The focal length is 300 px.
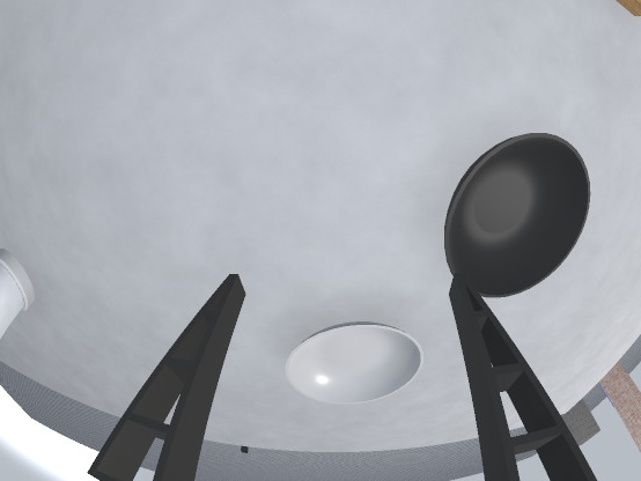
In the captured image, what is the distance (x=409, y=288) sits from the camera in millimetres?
257

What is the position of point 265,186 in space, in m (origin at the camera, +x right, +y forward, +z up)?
(-0.040, 0.208, 0.039)

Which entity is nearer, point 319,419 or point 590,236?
point 590,236

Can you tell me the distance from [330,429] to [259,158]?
1.368 feet

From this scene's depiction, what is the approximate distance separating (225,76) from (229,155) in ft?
0.18

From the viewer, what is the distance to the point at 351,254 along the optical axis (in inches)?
9.36

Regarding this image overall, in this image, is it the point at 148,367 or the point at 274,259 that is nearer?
the point at 274,259

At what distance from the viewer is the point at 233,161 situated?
0.20 metres

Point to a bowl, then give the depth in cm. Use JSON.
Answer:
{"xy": [517, 214], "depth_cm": 21.4}

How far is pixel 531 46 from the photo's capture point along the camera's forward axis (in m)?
0.15

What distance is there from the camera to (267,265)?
0.794ft

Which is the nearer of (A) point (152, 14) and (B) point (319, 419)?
(A) point (152, 14)

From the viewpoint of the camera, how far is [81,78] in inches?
6.12

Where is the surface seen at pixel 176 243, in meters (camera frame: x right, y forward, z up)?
(-0.122, 0.230, -0.002)

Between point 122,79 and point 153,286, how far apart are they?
0.607ft

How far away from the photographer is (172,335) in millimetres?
288

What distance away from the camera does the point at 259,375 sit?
32.2 cm

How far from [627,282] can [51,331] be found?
2.896 ft
